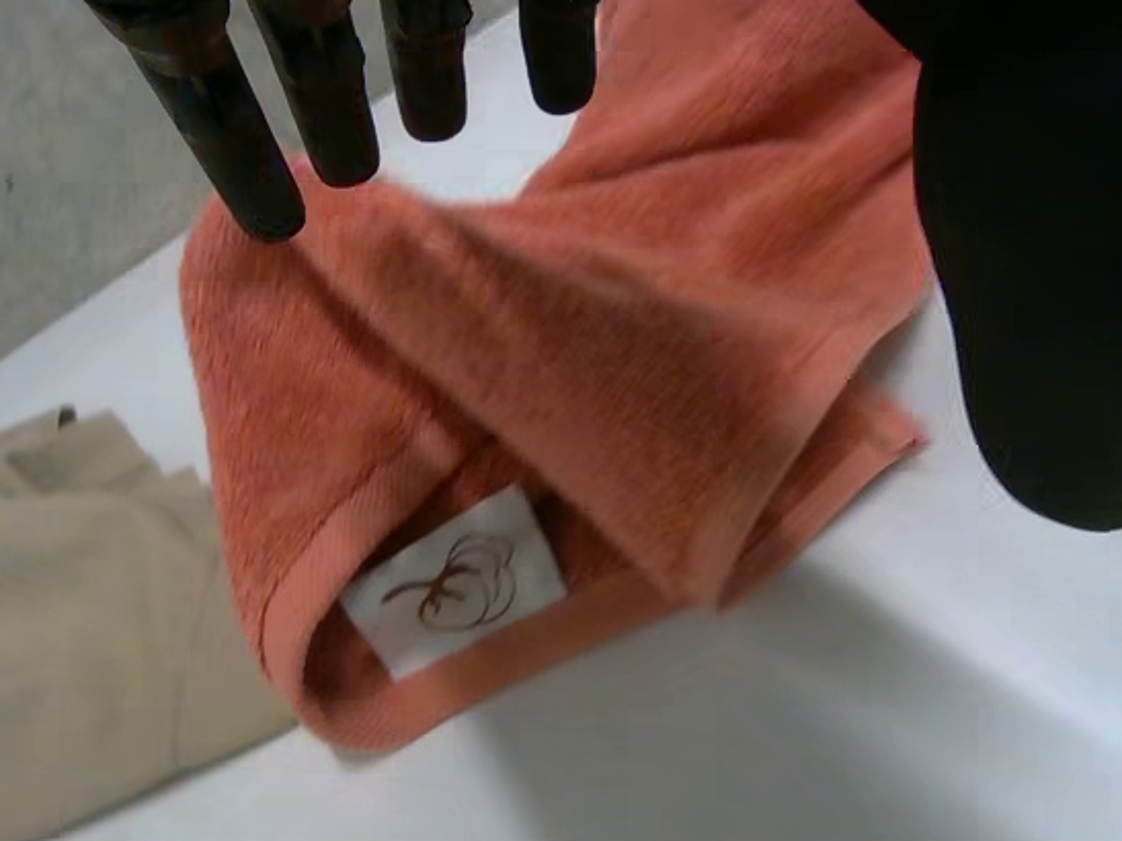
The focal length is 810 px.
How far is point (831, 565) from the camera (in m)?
0.188
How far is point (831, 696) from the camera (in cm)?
16.6
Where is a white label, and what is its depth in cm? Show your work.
Pixel: (454, 581)
Edge pixels: (357, 632), (546, 538)
Size in pixels = sqrt((546 - 357)^2 + (632 - 538)^2) = 211 px
Real size: about 5.3 cm
Depth = focal length * real size / size in pixels = 810 * 5.3 / 211 = 20.3 cm
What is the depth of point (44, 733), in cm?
21.3
